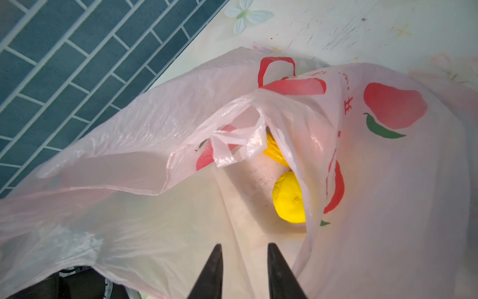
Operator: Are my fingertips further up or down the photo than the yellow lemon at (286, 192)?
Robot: down
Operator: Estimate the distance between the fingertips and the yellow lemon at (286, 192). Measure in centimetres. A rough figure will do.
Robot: approx. 13 cm
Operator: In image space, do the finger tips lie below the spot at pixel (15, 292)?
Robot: no
